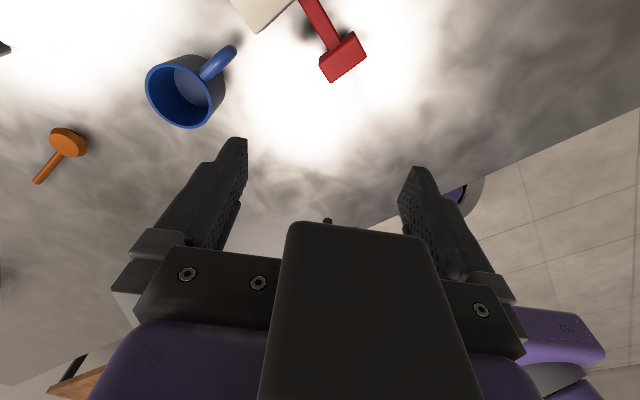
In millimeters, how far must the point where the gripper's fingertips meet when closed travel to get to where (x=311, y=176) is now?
203

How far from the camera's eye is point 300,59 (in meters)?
0.268

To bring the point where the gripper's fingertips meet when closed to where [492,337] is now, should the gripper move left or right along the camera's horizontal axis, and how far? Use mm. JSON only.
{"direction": "right", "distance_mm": 39}

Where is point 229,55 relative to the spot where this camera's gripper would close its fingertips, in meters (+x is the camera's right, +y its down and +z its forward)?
(-0.084, -0.111, 0.073)

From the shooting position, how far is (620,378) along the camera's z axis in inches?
117.18

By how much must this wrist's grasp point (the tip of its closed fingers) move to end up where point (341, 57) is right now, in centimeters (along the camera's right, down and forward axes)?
(1.4, -10.8, 7.2)

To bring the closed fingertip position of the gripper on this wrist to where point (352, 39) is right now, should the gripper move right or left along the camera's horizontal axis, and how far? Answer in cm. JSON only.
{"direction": "right", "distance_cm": 2.3}

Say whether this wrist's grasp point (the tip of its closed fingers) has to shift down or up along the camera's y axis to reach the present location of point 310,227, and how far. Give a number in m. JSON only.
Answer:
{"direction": "down", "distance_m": 0.023}

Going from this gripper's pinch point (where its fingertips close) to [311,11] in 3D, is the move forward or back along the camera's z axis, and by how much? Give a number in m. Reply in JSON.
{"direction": "forward", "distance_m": 0.063}

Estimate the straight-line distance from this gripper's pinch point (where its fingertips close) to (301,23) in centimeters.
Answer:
17.8

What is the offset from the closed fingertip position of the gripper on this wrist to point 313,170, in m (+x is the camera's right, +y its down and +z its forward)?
(-0.013, -0.023, 0.195)

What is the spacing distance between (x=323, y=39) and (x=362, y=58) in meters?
0.039

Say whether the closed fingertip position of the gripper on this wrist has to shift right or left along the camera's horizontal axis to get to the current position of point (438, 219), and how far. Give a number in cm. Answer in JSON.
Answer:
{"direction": "right", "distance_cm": 4.8}

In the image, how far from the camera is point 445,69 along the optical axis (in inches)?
10.62

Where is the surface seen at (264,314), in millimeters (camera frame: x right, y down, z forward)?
(-13, 27, 61)

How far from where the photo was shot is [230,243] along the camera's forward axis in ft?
1.484

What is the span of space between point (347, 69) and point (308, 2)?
0.060 metres

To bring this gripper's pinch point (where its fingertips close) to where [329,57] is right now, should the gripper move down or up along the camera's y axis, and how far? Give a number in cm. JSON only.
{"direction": "up", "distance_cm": 10.8}

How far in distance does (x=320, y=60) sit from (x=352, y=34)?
1.35 inches

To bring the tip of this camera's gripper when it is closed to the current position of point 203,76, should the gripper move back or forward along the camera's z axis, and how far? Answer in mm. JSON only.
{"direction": "forward", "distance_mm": 77}
